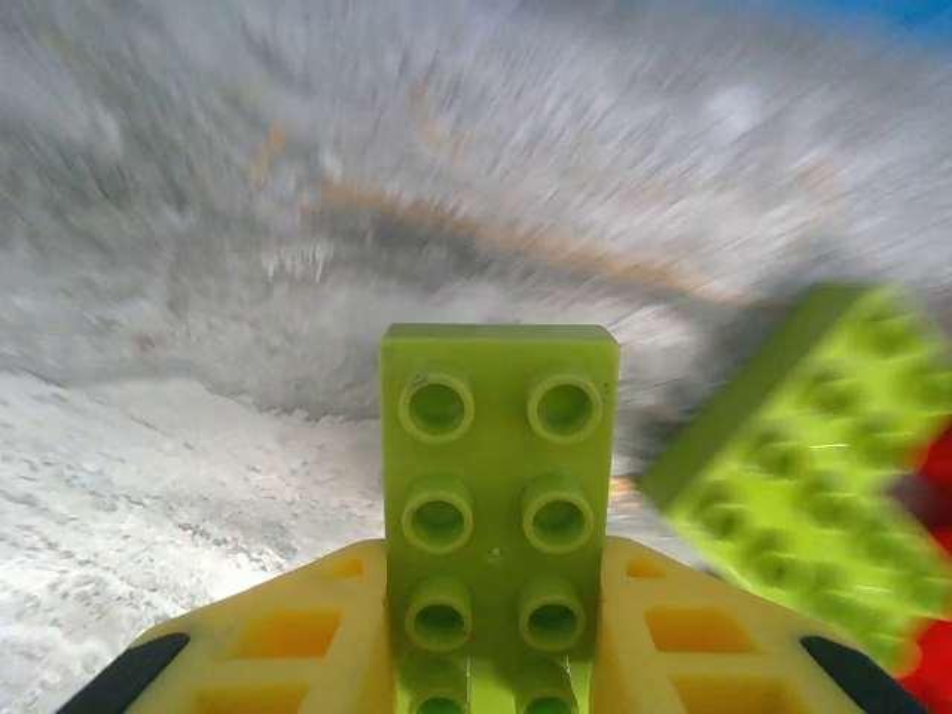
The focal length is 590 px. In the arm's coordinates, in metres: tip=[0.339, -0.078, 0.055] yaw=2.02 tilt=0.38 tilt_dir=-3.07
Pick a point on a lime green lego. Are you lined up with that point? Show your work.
Lime green lego: pixel (499, 476)
Where the gripper would land: (491, 577)
Offset right in the image ≈ -0.001 m
Offset up in the image ≈ 0.021 m
Image right, in the arm's axes = (cos(yaw), sin(yaw)) = (cos(2.02), sin(2.02)) = (-0.434, 0.901)
Image up, in the arm's axes = (-sin(yaw), cos(yaw)) = (-0.901, -0.434)
Move = offset right × image right + offset up × image up = -0.001 × (-0.434, 0.901) + 0.021 × (-0.901, -0.434) = (-0.018, -0.010) m
Goal = tip + move = (0.339, -0.078) + (-0.018, -0.010) = (0.321, -0.088) m
Distance to move = √((-0.018)² + (-0.010)²) = 0.021 m
Lined up (within 0.02 m)? 0.021 ≥ 0.02, so no
